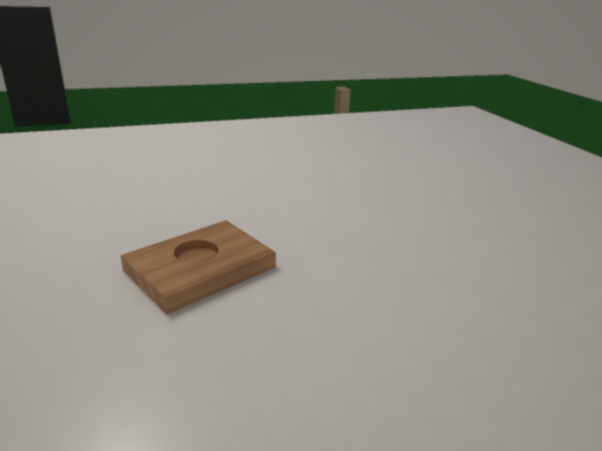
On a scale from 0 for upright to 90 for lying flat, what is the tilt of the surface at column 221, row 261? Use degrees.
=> 90
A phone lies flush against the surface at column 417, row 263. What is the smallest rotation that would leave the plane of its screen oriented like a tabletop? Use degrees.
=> 0
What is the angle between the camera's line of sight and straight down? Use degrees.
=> 62
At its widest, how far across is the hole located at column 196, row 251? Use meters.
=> 0.03
